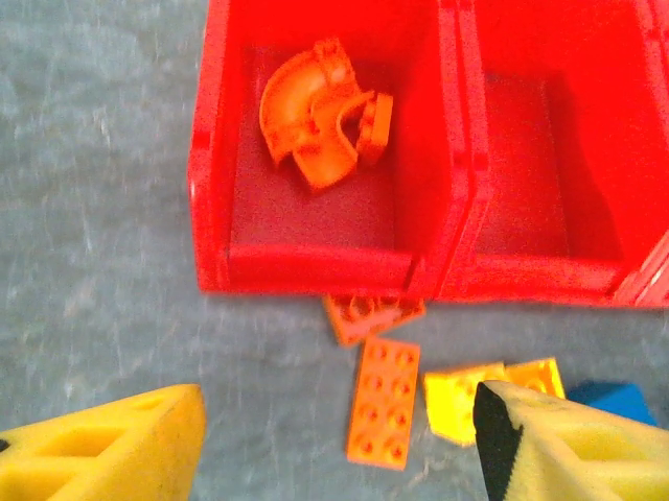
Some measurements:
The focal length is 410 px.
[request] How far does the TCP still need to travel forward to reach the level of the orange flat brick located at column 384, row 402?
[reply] About 0.093 m, forward only.
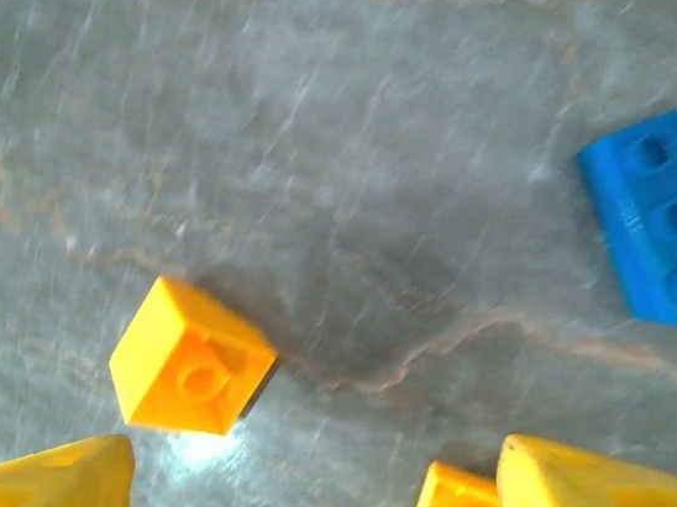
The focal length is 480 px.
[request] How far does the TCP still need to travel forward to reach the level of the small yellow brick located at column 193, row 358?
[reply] About 0.039 m, forward only.
